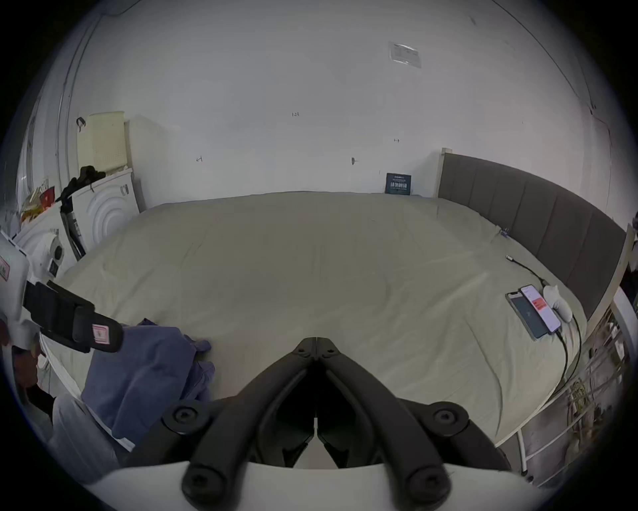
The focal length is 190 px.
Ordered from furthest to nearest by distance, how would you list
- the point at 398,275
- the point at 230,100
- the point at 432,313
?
the point at 230,100, the point at 398,275, the point at 432,313

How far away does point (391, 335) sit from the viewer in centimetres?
25.7

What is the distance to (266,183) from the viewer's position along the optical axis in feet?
3.512

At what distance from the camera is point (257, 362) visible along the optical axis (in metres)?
0.219

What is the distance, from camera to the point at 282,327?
272 millimetres

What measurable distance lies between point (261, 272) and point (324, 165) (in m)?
0.873

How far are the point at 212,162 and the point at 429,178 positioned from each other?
1.414 meters

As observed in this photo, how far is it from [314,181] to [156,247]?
0.896 metres

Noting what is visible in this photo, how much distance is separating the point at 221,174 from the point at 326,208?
0.772 meters

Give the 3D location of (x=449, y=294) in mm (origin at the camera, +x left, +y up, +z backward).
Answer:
(-262, -77, -316)

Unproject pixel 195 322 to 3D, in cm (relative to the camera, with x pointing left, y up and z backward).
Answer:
(21.0, -11.2, -26.5)

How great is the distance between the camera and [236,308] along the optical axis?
0.978ft

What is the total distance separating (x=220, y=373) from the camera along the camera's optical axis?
0.198 metres

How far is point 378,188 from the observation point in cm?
110.7

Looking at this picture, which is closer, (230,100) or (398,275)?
(398,275)

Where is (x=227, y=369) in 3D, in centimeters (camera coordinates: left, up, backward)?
(12.2, -15.2, -20.5)

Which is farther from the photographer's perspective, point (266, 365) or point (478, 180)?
point (478, 180)

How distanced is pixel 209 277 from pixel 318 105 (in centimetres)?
103.9

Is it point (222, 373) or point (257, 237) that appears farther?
point (257, 237)

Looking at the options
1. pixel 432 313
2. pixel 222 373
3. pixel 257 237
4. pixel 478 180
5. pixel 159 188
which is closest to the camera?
pixel 222 373

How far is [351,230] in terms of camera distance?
0.552 meters

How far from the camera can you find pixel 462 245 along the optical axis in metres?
0.468

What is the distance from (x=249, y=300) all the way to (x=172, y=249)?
0.374 meters
